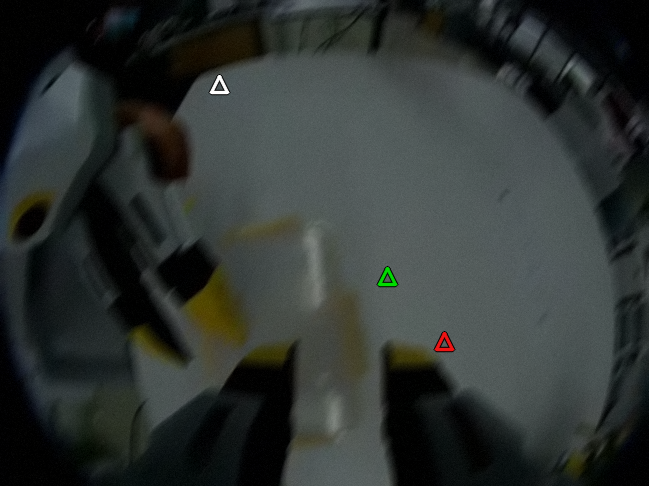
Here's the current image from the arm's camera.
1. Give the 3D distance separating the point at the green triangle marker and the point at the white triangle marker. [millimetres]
538 mm
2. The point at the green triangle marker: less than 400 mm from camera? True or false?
true
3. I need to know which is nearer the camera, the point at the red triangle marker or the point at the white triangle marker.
the point at the red triangle marker
